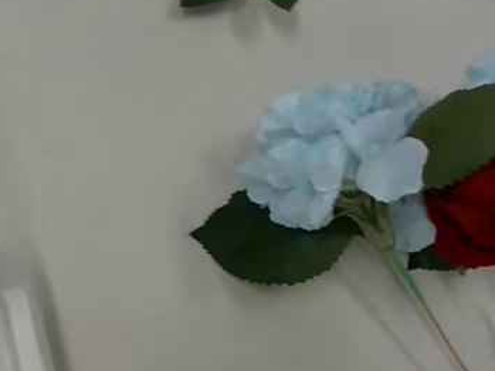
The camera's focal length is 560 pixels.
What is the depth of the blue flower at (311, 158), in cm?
32.1
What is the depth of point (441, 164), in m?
0.33
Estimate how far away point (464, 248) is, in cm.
36.5
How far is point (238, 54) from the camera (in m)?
0.42
